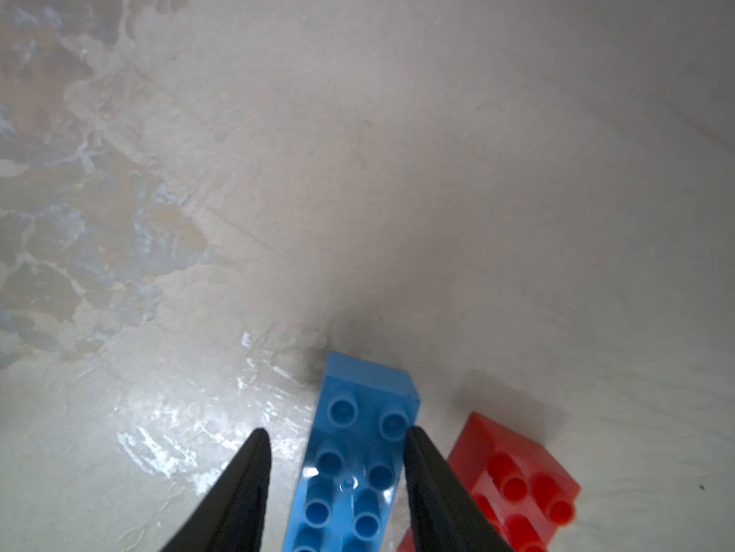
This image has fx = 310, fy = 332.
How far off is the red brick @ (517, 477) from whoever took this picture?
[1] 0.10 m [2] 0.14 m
[1] 0.10 m

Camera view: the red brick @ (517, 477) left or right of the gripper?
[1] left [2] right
[2] right

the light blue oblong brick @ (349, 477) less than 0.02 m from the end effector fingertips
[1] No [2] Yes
[2] Yes

